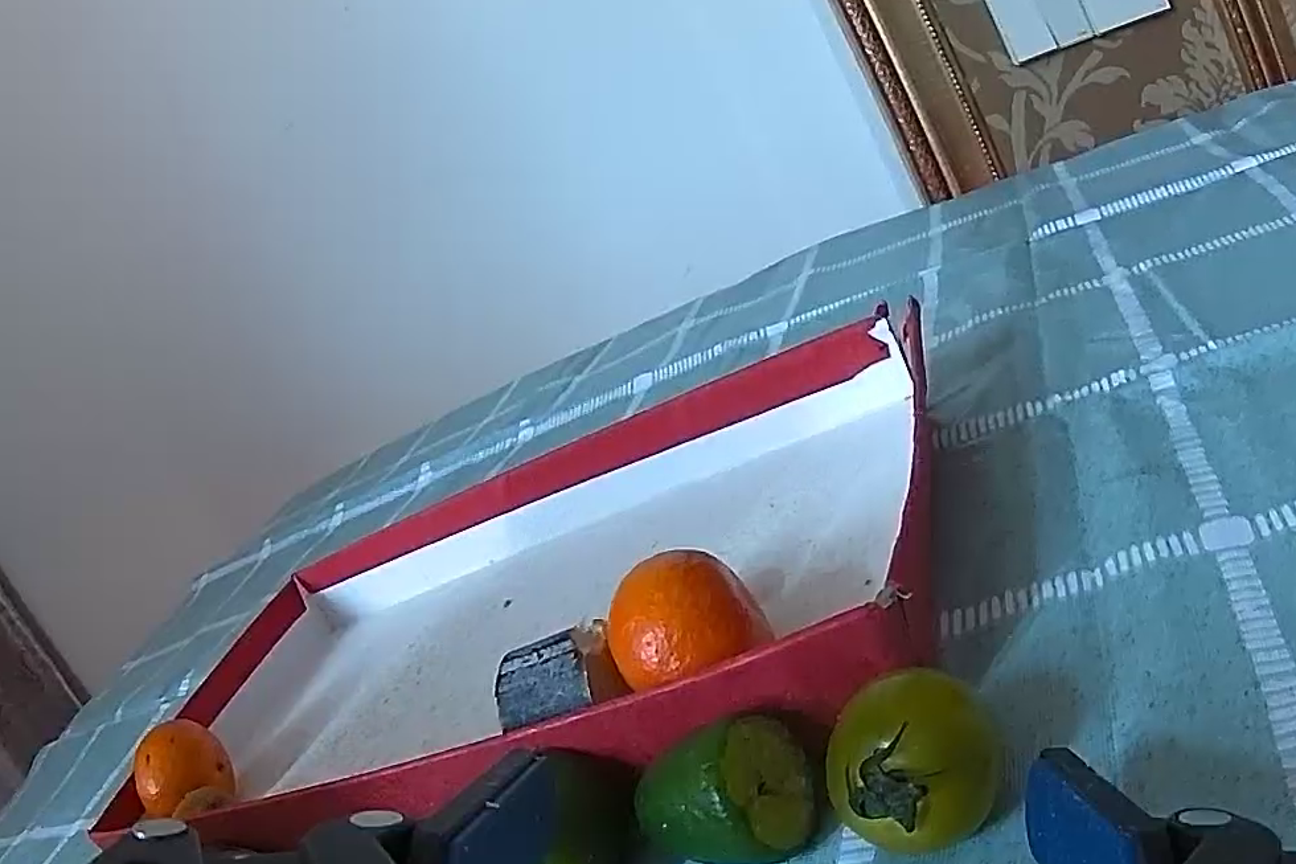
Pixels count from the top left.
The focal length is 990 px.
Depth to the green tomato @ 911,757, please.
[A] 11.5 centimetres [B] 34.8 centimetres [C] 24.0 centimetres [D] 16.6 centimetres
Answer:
[D]
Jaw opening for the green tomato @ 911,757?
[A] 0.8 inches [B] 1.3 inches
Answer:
[B]
